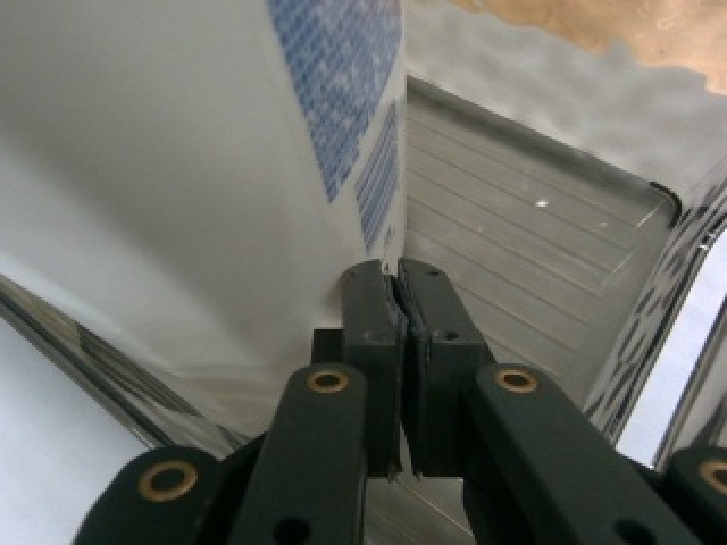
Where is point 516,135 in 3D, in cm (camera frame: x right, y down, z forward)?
(5.7, -5.1, 18.6)

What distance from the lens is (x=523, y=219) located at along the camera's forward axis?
0.567 ft

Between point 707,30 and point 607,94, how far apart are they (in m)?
0.032

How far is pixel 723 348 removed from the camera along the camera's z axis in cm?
8.7

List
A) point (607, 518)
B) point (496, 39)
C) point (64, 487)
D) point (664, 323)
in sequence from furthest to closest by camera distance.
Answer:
point (496, 39), point (64, 487), point (664, 323), point (607, 518)

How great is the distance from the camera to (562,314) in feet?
0.519

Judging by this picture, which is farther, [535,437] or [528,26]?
[528,26]

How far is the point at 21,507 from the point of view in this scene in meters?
0.143

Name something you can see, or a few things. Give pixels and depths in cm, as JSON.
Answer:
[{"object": "basket wall", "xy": [714, 282], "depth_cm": 16.0}]

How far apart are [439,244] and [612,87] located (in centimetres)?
7.2

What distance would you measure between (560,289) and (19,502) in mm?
179

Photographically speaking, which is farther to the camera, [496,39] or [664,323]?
[496,39]

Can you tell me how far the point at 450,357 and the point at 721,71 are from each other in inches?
4.74

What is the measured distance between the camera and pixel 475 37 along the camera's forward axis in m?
0.169

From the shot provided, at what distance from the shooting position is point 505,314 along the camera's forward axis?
159 millimetres

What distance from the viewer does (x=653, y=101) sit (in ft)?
0.496

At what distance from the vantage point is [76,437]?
0.492 ft

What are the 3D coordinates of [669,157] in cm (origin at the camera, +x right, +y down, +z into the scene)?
(9.9, -3.7, 16.3)
